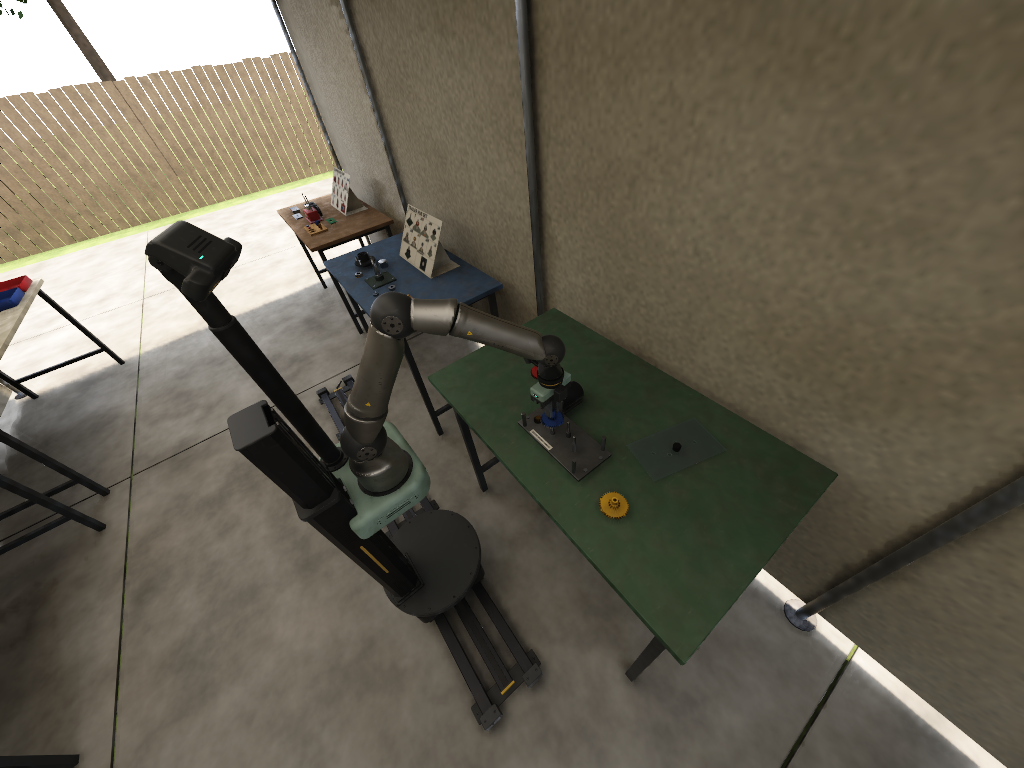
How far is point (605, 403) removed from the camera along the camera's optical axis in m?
1.182

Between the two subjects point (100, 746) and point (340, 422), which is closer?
point (100, 746)

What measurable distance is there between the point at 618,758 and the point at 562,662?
1.000 feet

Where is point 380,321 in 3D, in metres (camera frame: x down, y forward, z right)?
(-0.126, 0.732, -0.266)

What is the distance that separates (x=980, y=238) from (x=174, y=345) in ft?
15.740

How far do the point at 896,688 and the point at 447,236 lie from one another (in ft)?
9.540

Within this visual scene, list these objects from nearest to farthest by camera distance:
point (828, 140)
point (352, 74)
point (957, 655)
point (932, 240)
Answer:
point (932, 240), point (828, 140), point (957, 655), point (352, 74)

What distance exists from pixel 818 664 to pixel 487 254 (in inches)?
90.16

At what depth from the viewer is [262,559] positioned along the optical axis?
1.828 meters

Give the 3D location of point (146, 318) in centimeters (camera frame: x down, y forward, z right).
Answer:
(-68.7, 379.6, -383.2)

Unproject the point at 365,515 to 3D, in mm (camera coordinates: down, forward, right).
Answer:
(359, 988, -400)

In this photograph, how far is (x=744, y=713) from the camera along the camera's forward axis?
125.3 cm

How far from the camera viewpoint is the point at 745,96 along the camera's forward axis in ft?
2.591

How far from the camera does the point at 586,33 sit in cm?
99.9

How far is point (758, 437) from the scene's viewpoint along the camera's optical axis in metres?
1.032

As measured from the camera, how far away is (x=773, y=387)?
3.511 ft

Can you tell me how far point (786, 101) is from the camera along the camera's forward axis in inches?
29.17

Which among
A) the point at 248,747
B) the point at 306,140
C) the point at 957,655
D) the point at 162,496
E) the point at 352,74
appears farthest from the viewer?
the point at 306,140

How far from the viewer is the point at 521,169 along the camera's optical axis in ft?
4.870

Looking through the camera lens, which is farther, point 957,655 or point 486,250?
point 486,250

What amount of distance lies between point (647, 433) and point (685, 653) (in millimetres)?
536

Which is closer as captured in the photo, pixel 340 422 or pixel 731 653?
pixel 731 653

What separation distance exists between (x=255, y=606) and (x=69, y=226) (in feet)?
26.308
